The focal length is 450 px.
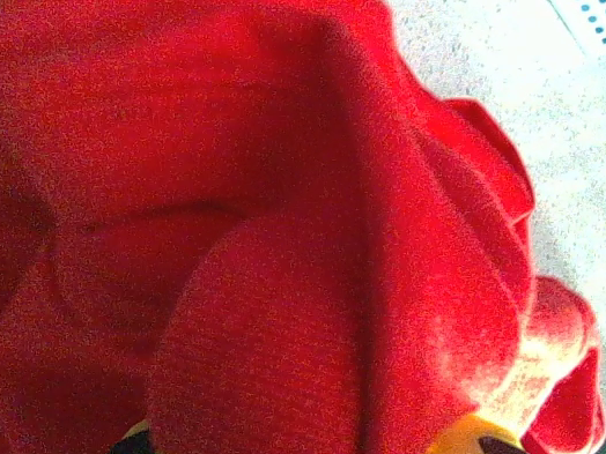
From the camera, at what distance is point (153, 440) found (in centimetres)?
6.2

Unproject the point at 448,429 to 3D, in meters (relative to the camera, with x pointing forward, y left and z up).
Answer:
(0.066, -0.022, -0.030)

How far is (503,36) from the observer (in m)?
0.357

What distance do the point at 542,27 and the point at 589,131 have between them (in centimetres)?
11.1

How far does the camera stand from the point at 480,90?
324 mm

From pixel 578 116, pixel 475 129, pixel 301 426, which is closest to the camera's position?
pixel 301 426

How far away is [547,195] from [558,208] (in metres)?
0.018

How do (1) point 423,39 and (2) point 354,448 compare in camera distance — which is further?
(1) point 423,39

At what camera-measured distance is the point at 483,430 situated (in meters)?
0.064

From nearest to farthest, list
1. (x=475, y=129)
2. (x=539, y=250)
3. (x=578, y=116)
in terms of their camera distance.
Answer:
(x=475, y=129)
(x=539, y=250)
(x=578, y=116)

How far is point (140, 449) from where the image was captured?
6.2 cm

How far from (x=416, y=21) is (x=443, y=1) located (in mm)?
41

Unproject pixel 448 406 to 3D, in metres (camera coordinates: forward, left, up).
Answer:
(0.068, -0.022, -0.027)

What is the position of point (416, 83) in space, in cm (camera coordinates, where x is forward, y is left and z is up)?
(26.8, -6.9, 8.7)

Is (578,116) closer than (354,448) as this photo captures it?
No

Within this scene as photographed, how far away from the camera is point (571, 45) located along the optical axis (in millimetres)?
434

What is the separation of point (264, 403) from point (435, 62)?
0.288 meters

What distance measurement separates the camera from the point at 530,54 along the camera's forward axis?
0.379m

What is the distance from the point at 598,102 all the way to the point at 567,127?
0.301 ft

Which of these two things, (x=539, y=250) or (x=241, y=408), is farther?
(x=539, y=250)

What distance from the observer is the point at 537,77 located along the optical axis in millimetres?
381

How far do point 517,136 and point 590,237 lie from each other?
5.10 inches

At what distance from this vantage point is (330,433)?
5.8cm
